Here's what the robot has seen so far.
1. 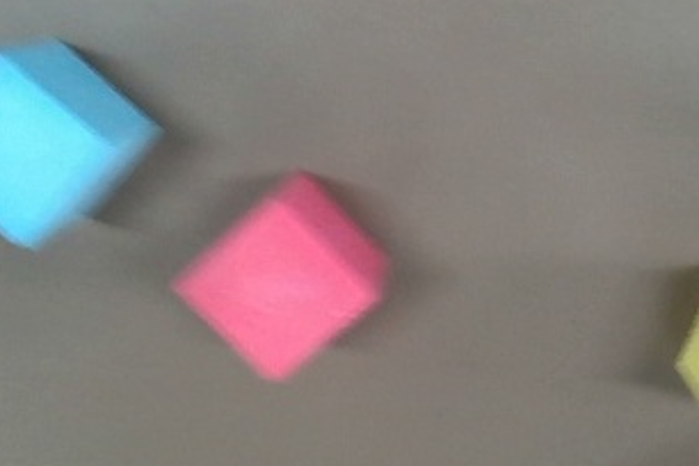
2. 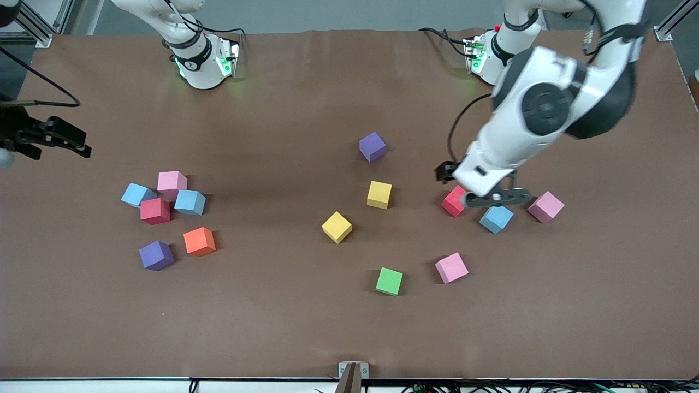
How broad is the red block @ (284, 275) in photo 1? Roughly 3.2 inches.
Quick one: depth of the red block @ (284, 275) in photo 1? Its depth is about 15.0 inches.
